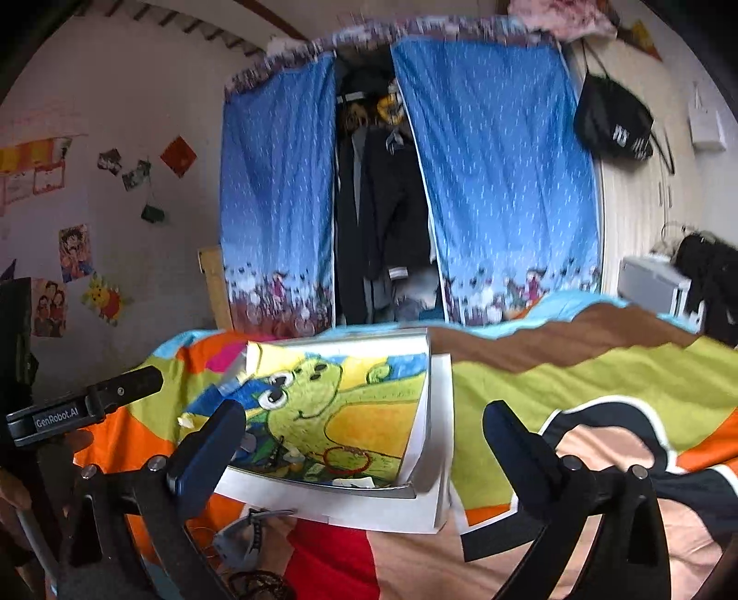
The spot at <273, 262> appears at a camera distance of 47.2 inches.
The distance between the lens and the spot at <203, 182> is 83.4 inches.
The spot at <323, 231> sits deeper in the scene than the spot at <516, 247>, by 7.0 inches.
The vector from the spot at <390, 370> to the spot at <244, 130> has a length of 50.4 inches.
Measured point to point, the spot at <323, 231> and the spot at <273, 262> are 11.7 inches apart.
